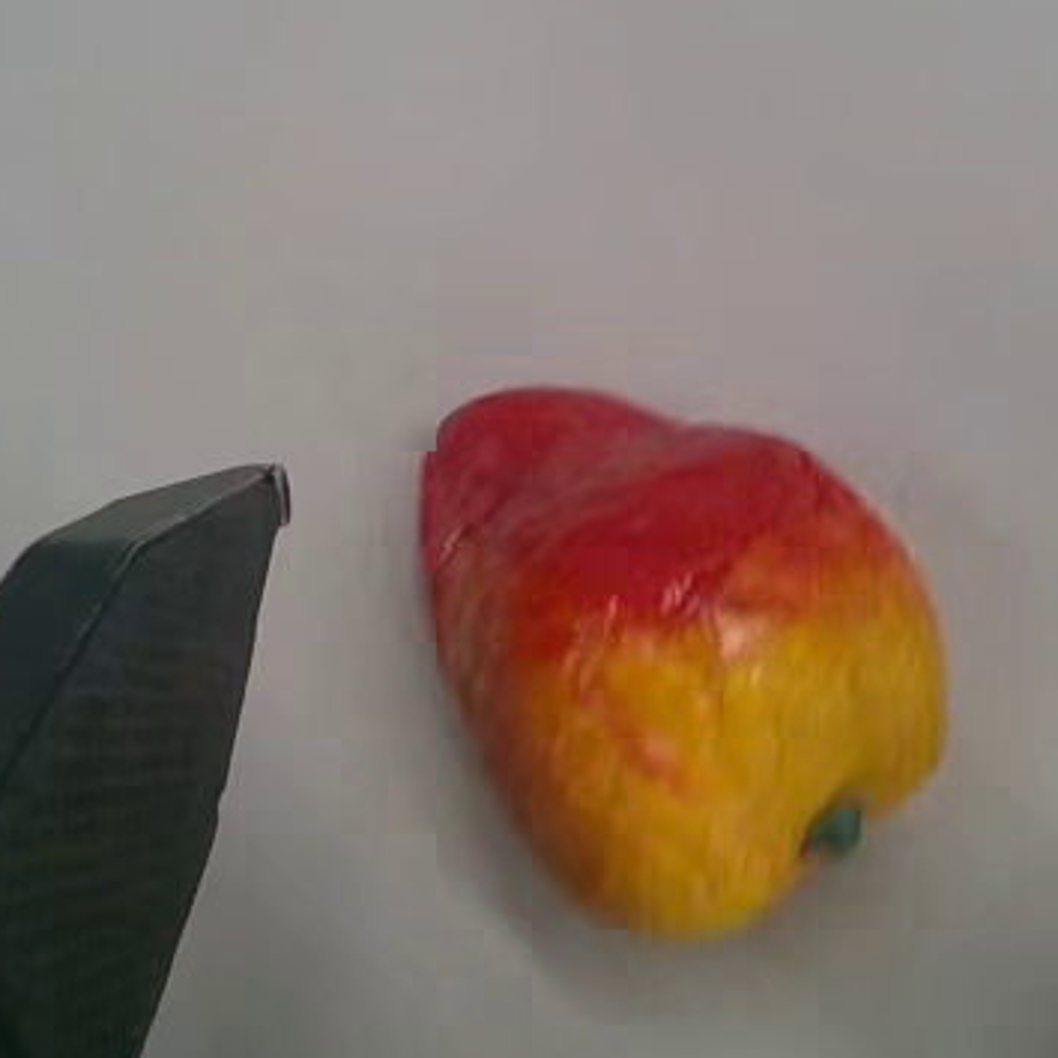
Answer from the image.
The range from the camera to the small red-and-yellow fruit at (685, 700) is 12 centimeters.
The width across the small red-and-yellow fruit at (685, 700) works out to 6 centimeters.
